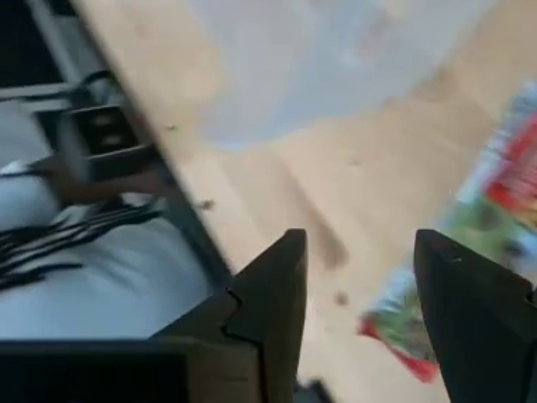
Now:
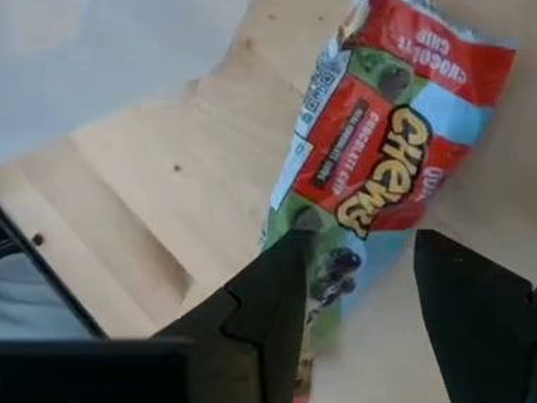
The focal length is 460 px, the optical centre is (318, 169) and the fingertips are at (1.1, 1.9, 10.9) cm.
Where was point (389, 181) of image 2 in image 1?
out of view
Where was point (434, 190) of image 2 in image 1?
out of view
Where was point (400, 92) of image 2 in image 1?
out of view
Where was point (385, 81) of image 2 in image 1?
out of view
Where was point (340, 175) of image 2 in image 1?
[523, 186]
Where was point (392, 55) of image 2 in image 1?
out of view
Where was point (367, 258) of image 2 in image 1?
[536, 250]
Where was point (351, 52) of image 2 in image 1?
out of view
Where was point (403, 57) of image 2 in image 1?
out of view
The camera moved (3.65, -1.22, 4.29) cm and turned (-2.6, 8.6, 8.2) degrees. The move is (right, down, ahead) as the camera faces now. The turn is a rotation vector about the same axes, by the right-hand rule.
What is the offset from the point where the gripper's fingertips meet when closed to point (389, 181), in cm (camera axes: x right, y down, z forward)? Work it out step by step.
Match in image 1: out of view, so can't triangulate
Depth ≈ 10.4 cm
Right of the camera = (x - centre x) * depth / focal length = (389 - 318) * 10.4 / 460 = 1.6 cm
Down from the camera = (y - centre y) * depth / focal length = (181 - 169) * 10.4 / 460 = 0.3 cm
From the fingertips = (right, down, depth) - fingertips = (1.6, 0.3, 10.4) - (1.1, 1.9, 10.9) = (0.5, -1.6, -0.5) cm
Between the fingers? maybe
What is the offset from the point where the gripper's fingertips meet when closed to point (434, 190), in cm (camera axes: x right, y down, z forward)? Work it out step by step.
Match in image 1: out of view, so can't triangulate
Depth ≈ 10.5 cm
Right of the camera = (x - centre x) * depth / focal length = (434 - 318) * 10.5 / 460 = 2.6 cm
Down from the camera = (y - centre y) * depth / focal length = (190 - 169) * 10.5 / 460 = 0.5 cm
From the fingertips = (right, down, depth) - fingertips = (2.6, 0.5, 10.5) - (1.1, 1.9, 10.9) = (1.5, -1.4, -0.4) cm
Between the fingers? maybe
